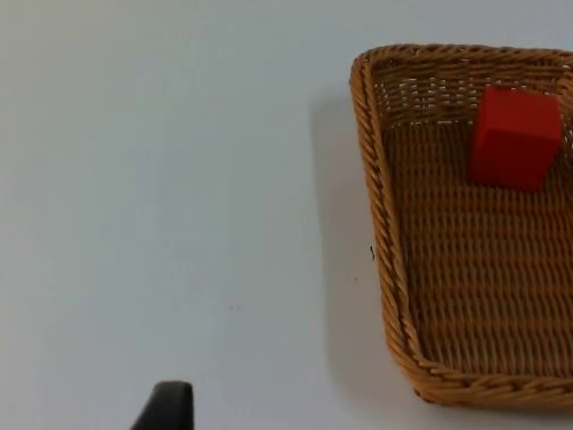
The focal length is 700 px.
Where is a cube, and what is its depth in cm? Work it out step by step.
Position in the image: (516, 137)
Endpoints: (508, 187), (524, 90)
Apparent span = √((524 − 508)² + (187 − 90)²) = 98 px
Real span ≈ 6.8 cm
Depth = focal length × real span / apparent span = 700 × 6.8 / 98 = 48.6 cm
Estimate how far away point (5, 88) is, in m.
0.619
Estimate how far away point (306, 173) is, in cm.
54.6
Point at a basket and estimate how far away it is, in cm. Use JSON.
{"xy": [379, 212], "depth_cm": 43.5}
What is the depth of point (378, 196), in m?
0.443
